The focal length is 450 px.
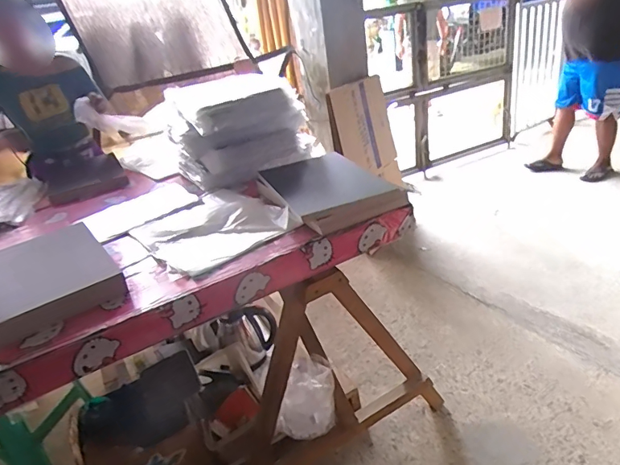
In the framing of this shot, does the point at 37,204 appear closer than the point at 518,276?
Yes

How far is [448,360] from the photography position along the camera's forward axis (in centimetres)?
184.2

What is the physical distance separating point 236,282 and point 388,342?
0.57m

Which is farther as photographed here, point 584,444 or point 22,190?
point 22,190

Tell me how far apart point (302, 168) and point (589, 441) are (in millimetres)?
1244

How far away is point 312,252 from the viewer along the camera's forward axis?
1015 millimetres

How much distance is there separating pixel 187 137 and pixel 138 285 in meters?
0.53

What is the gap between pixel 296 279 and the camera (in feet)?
3.40

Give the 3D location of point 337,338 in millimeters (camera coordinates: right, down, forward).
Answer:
(129, 496, 2128)

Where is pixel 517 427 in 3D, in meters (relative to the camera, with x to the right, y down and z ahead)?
(0.692, 0.650, 1.506)

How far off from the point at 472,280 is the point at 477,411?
2.696 feet

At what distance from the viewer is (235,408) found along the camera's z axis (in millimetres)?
1308

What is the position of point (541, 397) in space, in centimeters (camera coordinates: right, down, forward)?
(81.8, 58.0, 159.2)

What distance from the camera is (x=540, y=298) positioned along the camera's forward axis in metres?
2.07

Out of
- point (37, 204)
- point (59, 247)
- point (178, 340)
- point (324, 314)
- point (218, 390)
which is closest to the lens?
point (59, 247)

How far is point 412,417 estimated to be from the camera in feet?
5.22

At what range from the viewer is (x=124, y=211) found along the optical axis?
1415mm

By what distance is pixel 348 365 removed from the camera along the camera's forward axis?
6.267ft

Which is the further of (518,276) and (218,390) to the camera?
(518,276)

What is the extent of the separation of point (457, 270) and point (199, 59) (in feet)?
5.92

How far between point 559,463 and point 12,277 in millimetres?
1625

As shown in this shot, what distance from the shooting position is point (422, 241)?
261.9 centimetres

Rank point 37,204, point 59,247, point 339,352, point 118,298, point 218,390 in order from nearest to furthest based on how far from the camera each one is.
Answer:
1. point 118,298
2. point 59,247
3. point 218,390
4. point 37,204
5. point 339,352
